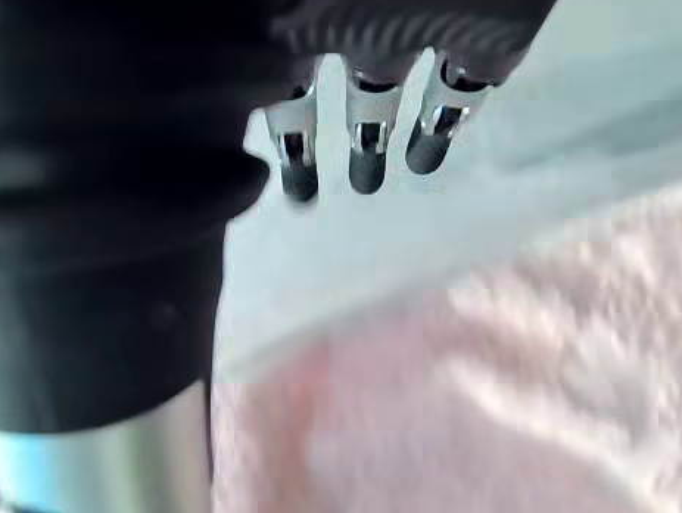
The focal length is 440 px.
Out of pixel (x=538, y=14) and pixel (x=34, y=325), the one further from the camera is pixel (x=538, y=14).
Pixel (x=161, y=478) appears at a camera distance of 6.1 cm.
As the crow flies, pixel (x=198, y=345) to pixel (x=34, y=325) is 2.1 cm.
A straight line from pixel (x=497, y=22) to pixel (x=538, y=14) would be 0.8 cm long.
The range from the camera to pixel (x=672, y=270) is 19.0 cm.
The z-distance from the camera to pixel (x=198, y=345) is 6.2 cm.
The range from the camera to pixel (x=455, y=18) is 7.2 cm.
